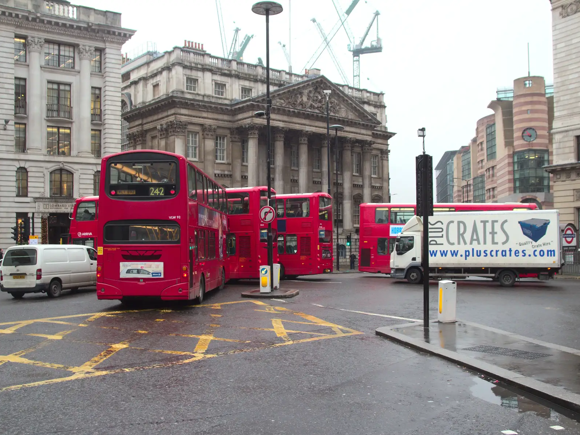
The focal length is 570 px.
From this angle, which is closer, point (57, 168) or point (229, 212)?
point (229, 212)

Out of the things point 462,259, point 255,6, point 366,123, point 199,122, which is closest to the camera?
point 255,6

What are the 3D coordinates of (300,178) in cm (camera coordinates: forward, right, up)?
(6044, 115, 412)

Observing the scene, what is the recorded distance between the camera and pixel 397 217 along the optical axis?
104 feet

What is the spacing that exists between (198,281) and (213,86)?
42.4 metres

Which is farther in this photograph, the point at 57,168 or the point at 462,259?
the point at 57,168

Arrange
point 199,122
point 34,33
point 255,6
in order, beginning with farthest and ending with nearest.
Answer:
point 199,122
point 34,33
point 255,6

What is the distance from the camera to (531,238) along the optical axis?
78.5 ft

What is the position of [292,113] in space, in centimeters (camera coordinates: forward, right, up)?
(5909, 25, 1082)

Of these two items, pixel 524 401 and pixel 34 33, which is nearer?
pixel 524 401

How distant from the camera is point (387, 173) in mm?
71921

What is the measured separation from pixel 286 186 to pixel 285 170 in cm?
191

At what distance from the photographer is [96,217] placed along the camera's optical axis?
27747 millimetres

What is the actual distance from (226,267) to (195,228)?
8.77 m

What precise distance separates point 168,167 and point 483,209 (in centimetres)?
1941

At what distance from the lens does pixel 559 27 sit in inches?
1637

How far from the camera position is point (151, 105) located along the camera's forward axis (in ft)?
181

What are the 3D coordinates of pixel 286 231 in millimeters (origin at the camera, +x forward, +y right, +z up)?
(28578, -192, -679)

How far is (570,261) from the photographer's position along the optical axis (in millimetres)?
36227

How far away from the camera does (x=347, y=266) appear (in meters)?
53.7

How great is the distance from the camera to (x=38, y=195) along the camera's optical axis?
39.7 metres

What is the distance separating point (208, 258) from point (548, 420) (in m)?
13.3

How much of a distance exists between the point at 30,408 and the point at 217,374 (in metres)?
2.46
